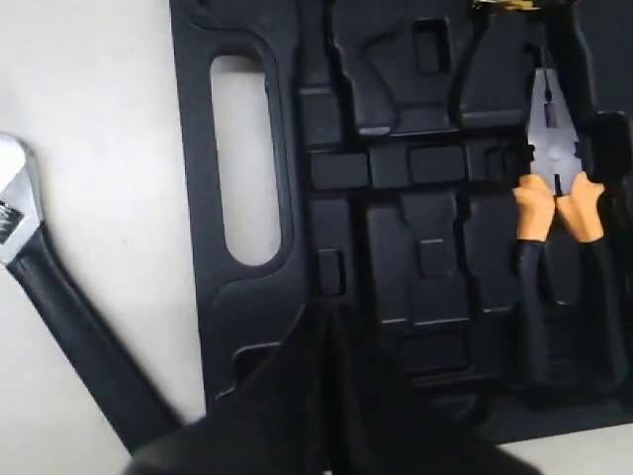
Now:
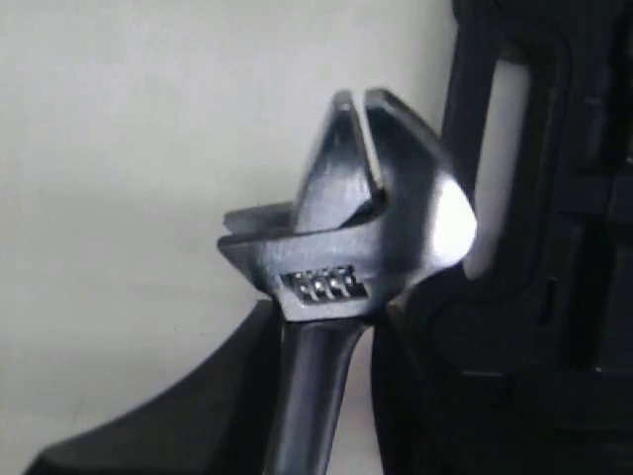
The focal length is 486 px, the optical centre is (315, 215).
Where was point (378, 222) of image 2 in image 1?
out of view
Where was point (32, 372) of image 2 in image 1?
out of view
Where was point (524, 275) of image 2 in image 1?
[296, 246]
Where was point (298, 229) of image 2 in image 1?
out of view
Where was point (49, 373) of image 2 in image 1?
out of view
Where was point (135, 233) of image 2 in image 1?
out of view
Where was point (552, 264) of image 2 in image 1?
[321, 232]
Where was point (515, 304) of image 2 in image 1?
[293, 274]
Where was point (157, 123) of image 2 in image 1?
out of view
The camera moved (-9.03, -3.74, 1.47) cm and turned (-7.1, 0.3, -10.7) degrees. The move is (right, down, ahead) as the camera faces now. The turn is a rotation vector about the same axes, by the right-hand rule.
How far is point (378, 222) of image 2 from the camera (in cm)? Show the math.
Same point in image 1: out of view, so can't triangulate
Estimated depth ≈ 10.1 cm
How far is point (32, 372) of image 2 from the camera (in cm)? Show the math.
Same point in image 1: out of view, so can't triangulate
Estimated depth ≈ 19.6 cm
